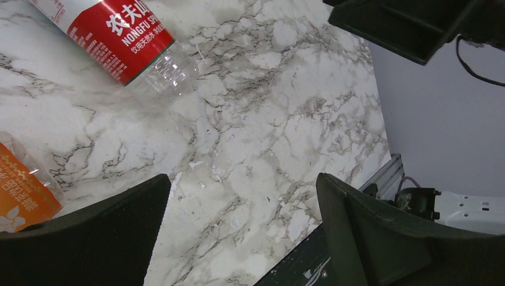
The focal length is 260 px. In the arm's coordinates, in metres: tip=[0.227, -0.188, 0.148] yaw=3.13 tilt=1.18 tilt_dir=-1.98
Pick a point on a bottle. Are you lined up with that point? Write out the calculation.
Bottle: pixel (114, 27)
Going straight down, the gripper lands at: (144, 180)
Error right in the image ≈ -0.052 m
Error up in the image ≈ 0.111 m
Image right, in the arm's axes = (cos(yaw), sin(yaw)) = (cos(3.13), sin(3.13)) = (-1.000, 0.012)
Image up, in the arm's axes = (-sin(yaw), cos(yaw)) = (-0.012, -1.000)
Move = error right × image right + error up × image up = -0.052 × (-1.000, 0.012) + 0.111 × (-0.012, -1.000) = (0.051, -0.112) m
New position = tip + move = (0.227, -0.188) + (0.051, -0.112) = (0.278, -0.300) m
Length of the move = √(0.051² + (-0.112)²) = 0.123 m
Lined up (within 0.02 m)? 0.123 ≥ 0.02, so no
